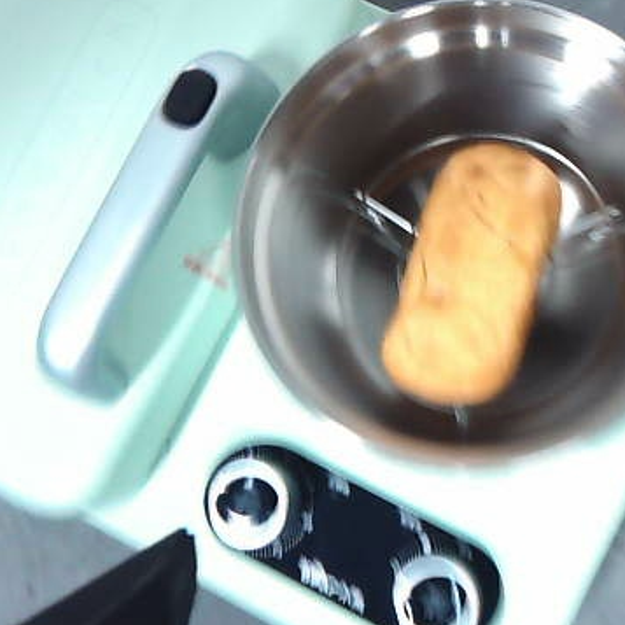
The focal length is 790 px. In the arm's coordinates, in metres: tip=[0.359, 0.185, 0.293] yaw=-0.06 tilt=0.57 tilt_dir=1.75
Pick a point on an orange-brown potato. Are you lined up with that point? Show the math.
Orange-brown potato: pixel (475, 272)
Spot straight below the gripper: (498, 527)
Gap right in the image ≈ -0.003 m
Gap up in the image ≈ 0.082 m
Image right, in the arm's axes = (cos(yaw), sin(yaw)) = (cos(-0.06), sin(-0.06)) = (0.998, -0.060)
Image up, in the arm's axes = (-sin(yaw), cos(yaw)) = (0.060, 0.998)
Move = gap right × image right + gap up × image up = -0.003 × (0.998, -0.060) + 0.082 × (0.060, 0.998) = (0.002, 0.082) m
New position = tip + move = (0.359, 0.185) + (0.002, 0.082) = (0.361, 0.267) m
Length of the move = √(0.002² + 0.082²) = 0.082 m
Lined up (within 0.02 m)? 0.082 ≥ 0.02, so no
